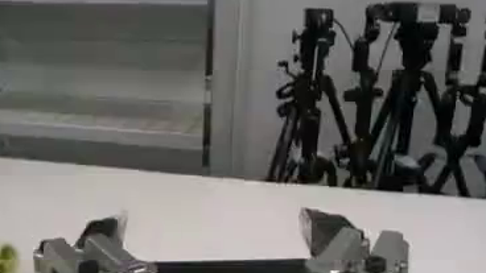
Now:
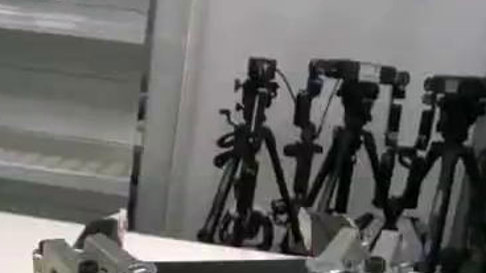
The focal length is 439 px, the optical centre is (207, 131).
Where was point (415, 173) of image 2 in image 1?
[478, 110]
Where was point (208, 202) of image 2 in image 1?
[272, 151]
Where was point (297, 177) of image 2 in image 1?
[358, 121]
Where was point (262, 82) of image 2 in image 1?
[321, 32]
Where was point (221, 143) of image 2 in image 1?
[280, 93]
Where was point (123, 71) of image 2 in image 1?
[188, 33]
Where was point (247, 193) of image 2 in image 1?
[311, 139]
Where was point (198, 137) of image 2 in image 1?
[255, 88]
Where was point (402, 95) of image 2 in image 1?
[463, 33]
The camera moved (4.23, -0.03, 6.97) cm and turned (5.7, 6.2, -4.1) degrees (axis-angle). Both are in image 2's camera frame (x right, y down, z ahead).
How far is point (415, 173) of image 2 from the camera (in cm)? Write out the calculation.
In image 1: (478, 110)
Lens distortion: small
Corrected for the turn = (478, 110) rotated by (-5.7, -6.2, 4.1) degrees = (416, 170)
Shift in y = 170 − 173 = -3 px, too small to triangulate
Depth by eye ≈ 125.3 cm
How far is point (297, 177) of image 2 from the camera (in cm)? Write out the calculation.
In image 1: (358, 121)
Lens distortion: small
Corrected for the turn = (358, 121) rotated by (-5.7, -6.2, 4.1) degrees = (306, 173)
Shift in x = 306 − 297 = 9 px, too small to triangulate
Depth by eye ≈ 113.1 cm
